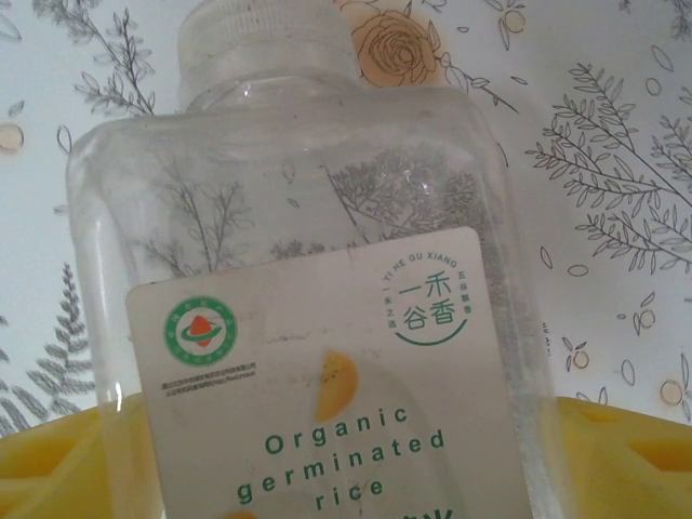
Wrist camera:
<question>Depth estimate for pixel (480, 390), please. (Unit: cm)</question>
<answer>It's roughly 7.7 cm from the lens.</answer>
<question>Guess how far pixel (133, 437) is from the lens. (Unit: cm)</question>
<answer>7.1 cm, roughly.</answer>
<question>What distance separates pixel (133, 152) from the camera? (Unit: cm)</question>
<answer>12.0 cm.</answer>
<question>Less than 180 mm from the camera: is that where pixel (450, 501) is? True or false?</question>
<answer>True</answer>
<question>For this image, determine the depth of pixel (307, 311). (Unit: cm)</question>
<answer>It's 7.3 cm away.</answer>
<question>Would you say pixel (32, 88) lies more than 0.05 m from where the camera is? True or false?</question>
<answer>True</answer>
